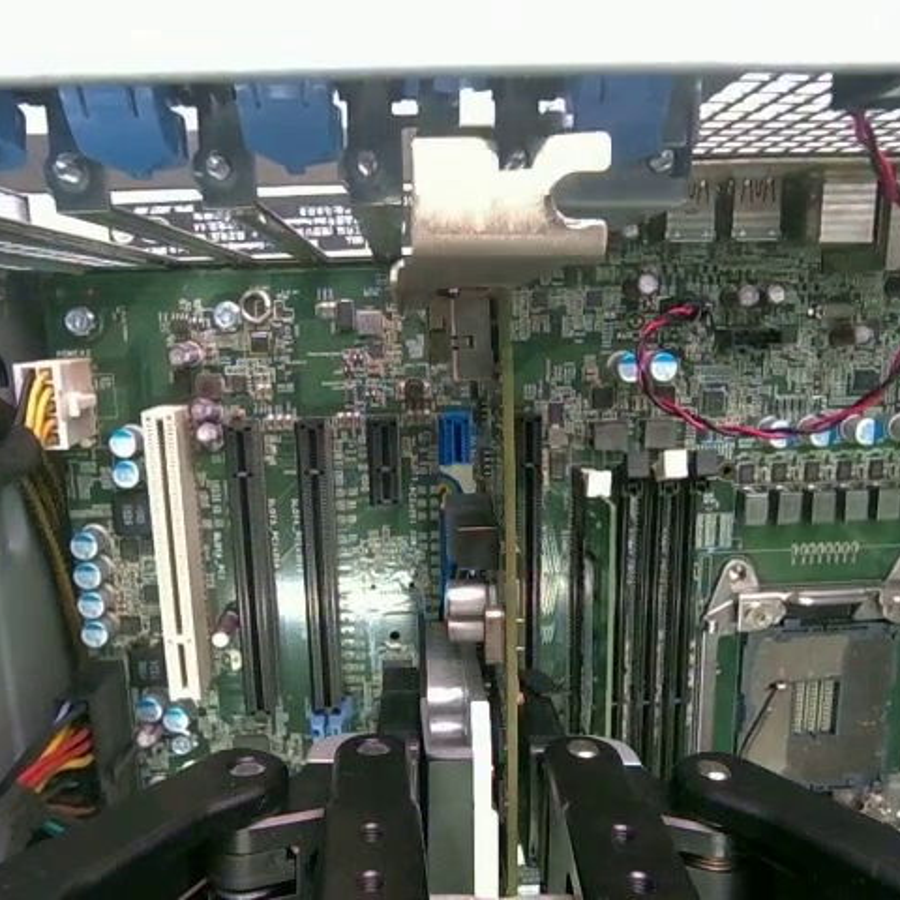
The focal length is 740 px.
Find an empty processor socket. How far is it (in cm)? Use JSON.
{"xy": [812, 687], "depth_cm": 23.6}
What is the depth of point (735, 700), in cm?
23.7
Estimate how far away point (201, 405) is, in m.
0.20
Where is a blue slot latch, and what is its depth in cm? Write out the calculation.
Pixel: (113, 122)
Opposite edges: (72, 132), (184, 132)
Size in the image = 184 - 72 = 112 px
Physical size ≈ 1.3 cm
Distance = focal length × physical size / size in the image = 740 × 1.3 / 112 = 8.6 cm
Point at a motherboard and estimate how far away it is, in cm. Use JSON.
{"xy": [319, 377], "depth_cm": 21.4}
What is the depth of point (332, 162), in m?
0.10
